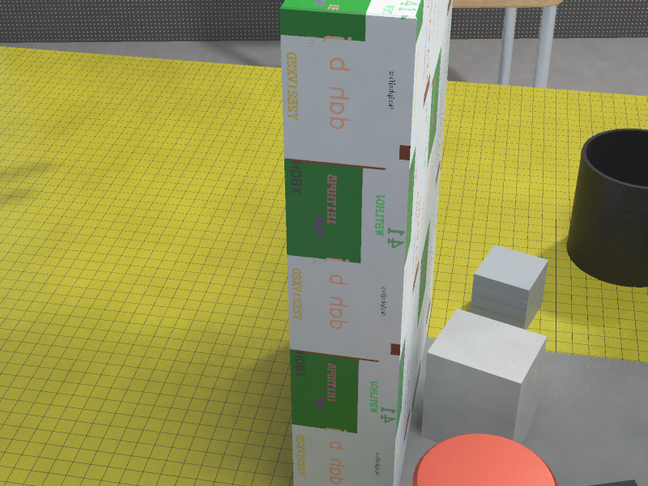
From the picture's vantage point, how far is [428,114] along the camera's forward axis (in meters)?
0.528

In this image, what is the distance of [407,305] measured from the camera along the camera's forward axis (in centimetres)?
53.0

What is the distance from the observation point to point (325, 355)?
52.5 cm

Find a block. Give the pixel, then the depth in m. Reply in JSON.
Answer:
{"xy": [481, 379], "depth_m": 0.599}

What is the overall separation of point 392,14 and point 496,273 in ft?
1.127

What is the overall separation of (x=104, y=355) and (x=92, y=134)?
1.062 feet

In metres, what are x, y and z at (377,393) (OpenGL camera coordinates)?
(0.027, -0.078, -0.533)

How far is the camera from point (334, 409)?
54.5 cm

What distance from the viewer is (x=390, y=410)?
0.538 metres

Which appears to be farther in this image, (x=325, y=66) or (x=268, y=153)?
(x=268, y=153)

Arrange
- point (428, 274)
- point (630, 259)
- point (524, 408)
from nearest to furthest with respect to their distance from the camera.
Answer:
point (524, 408), point (428, 274), point (630, 259)

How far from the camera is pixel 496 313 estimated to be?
28.90 inches

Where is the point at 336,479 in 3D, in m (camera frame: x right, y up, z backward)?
(0.007, -0.132, -0.575)

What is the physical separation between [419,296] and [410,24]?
0.233 metres

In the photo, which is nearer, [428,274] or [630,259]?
[428,274]

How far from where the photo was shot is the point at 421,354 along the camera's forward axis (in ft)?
2.283

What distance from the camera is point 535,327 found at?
740mm

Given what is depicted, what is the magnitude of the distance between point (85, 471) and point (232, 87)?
524mm
